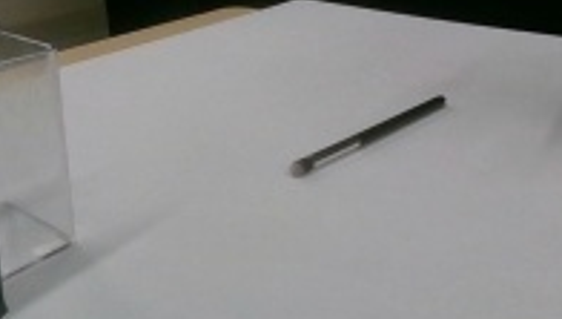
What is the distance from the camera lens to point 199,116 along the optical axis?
403 mm

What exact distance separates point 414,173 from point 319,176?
2.08 inches

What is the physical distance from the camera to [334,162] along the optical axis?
0.351m

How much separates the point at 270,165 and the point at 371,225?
7.4cm

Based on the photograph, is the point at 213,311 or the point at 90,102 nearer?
the point at 213,311

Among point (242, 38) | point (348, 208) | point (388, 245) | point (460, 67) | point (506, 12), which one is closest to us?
point (388, 245)

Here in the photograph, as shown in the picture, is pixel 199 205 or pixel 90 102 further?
pixel 90 102

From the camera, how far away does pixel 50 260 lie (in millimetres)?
254

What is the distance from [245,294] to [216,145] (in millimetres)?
139

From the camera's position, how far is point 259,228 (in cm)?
28.6

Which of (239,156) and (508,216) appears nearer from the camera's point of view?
(508,216)

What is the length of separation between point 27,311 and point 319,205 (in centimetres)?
14.3

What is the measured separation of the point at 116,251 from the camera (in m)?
0.262

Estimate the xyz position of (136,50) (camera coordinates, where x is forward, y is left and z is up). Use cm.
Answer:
(52.8, 12.5, 9.4)

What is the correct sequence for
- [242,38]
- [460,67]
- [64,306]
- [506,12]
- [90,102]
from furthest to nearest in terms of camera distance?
[506,12] → [242,38] → [460,67] → [90,102] → [64,306]

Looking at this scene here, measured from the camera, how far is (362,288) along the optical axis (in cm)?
25.0

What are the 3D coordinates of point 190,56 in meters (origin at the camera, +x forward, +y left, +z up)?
(0.516, 0.076, 0.086)

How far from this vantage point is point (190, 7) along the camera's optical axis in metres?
1.637

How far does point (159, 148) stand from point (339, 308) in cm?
16.2

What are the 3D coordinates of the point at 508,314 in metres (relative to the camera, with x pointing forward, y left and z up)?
(0.241, -0.085, -0.058)

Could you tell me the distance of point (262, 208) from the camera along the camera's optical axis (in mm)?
302

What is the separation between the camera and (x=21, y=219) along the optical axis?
23.6cm

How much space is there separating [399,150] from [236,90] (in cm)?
13.8
